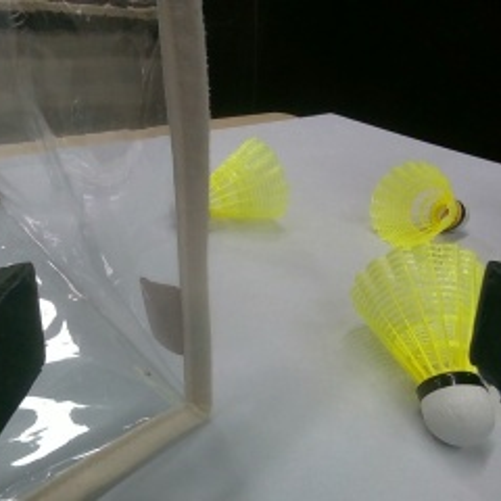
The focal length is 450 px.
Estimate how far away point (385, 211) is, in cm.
35.8
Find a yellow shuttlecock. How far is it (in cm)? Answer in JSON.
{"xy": [249, 182], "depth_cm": 32.4}
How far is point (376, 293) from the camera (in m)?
0.218
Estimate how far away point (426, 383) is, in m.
0.189
